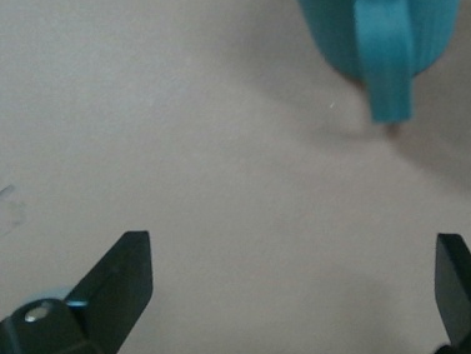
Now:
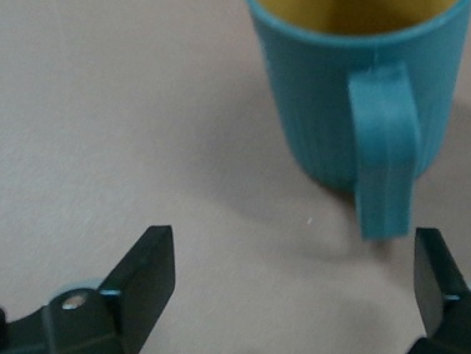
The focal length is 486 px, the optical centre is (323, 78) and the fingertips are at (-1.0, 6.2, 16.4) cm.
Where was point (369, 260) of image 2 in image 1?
[379, 137]
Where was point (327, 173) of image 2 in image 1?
[346, 66]
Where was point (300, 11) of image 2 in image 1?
out of view
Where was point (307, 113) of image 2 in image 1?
[325, 20]
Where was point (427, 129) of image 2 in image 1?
[430, 34]
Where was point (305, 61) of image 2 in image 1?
out of view
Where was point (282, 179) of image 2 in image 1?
[310, 69]
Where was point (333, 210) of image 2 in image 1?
[352, 96]
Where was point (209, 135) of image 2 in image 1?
[245, 30]
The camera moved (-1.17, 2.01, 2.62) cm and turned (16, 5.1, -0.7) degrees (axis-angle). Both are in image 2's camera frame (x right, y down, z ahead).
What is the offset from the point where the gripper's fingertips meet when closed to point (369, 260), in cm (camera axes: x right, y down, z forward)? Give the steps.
Same point in image 1: (379, 137)
Lens distortion: small
Without the rotation = (379, 137) rotated by (-16, -5.1, 0.7) degrees = (336, 283)
Parallax in x = 336 - 369 = -33 px
Pixels from centre = 336 - 323 = 13 px
Depth = (focal length · move right - pixels from centre · move ahead) / parallax = (486 · (-1.17) - 13 · 2.62) / (-33) = (-568.62 - 34.06) / (-33) = -602.68 / (-33) = 18.3 cm
Right of the camera = (x - centre x) · depth / focal length = (369 - 323) · 18.3 / 486 = 1.7 cm
Down from the camera = (y - centre y) · depth / focal length = (260 - 78) · 18.3 / 486 = 6.9 cm
From the fingertips = (right, down, depth) - fingertips = (1.7, 6.9, 18.3) - (-1.0, 6.2, 16.4) = (2.7, 0.7, 1.9) cm
If I closed now, would that point be between the fingertips? no
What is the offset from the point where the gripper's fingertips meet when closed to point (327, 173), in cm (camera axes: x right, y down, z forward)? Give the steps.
Same point in image 1: (346, 66)
Lens distortion: small
Without the rotation = (346, 66) rotated by (-16, -5.1, 0.7) degrees = (302, 205)
Parallax in y = 205 - 173 = 32 px
Pixels from centre = 205 - 78 = 127 px
Depth = (focal length · move down - pixels from centre · move ahead) / parallax = (486 · 2.01 - 127 · 2.62) / 32 = (976.86 - 332.74) / 32 = 644.12 / 32 = 20.1 cm
Right of the camera = (x - centre x) · depth / focal length = (327 - 323) · 20.1 / 486 = 0.2 cm
Down from the camera = (y - centre y) · depth / focal length = (173 - 78) · 20.1 / 486 = 3.9 cm
From the fingertips = (right, down, depth) - fingertips = (0.2, 3.9, 20.1) - (-1.0, 6.2, 16.4) = (1.2, -2.3, 3.7) cm
If I closed now, would that point be between the fingertips? no
